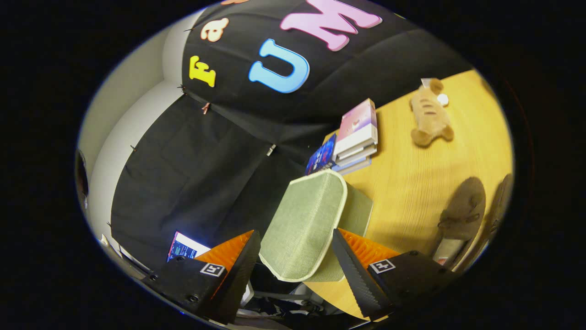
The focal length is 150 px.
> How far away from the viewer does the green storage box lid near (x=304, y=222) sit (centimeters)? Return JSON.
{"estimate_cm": 27.0}
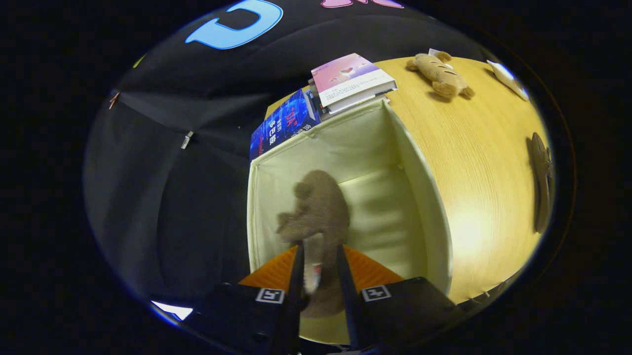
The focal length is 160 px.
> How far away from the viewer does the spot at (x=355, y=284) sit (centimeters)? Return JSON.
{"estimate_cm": 7.6}
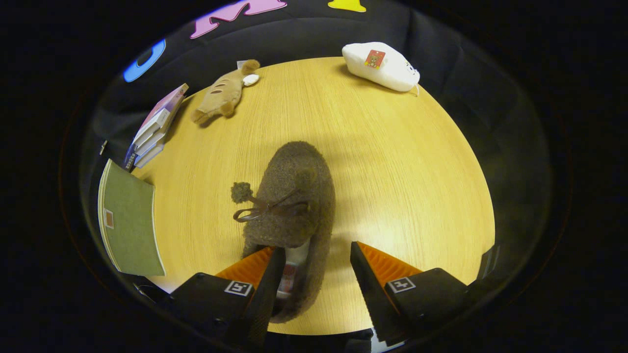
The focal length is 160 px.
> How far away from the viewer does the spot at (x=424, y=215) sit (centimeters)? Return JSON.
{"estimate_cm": 19.0}
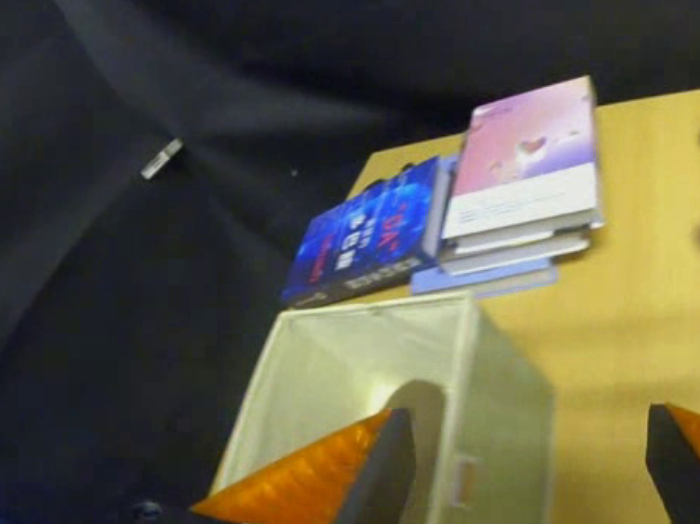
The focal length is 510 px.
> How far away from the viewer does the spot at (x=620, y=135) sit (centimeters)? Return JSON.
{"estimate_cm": 59.1}
